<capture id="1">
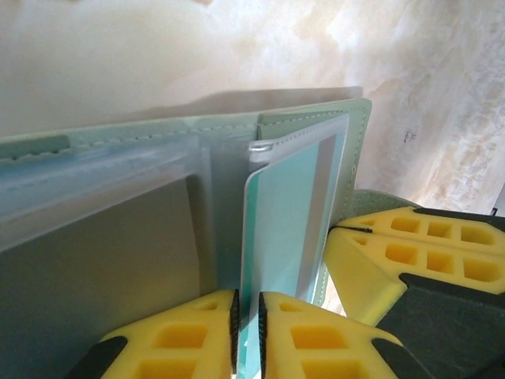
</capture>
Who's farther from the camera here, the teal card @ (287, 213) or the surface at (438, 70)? surface at (438, 70)
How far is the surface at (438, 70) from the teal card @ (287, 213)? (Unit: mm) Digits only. 125
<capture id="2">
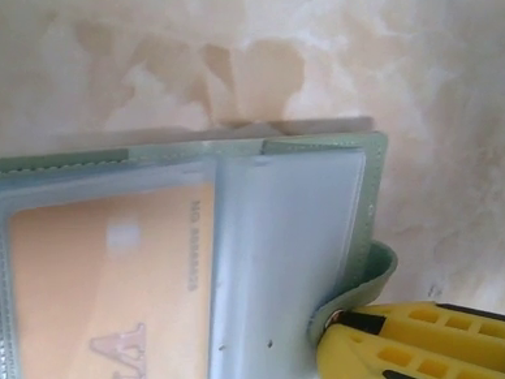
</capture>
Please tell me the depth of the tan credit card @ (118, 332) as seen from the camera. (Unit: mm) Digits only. 123
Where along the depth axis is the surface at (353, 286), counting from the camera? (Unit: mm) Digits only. 197
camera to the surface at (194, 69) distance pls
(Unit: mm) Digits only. 135
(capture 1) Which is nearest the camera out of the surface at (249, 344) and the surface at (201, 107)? surface at (201, 107)
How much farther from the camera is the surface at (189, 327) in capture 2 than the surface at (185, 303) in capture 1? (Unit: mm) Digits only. 60
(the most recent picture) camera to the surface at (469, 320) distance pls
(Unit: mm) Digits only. 194
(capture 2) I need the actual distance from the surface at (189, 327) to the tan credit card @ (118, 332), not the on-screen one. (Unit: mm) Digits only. 23
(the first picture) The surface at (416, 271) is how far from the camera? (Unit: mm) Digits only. 102
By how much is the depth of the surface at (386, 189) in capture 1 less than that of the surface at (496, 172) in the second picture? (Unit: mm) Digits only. 105
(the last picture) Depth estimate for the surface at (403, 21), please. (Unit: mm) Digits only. 193
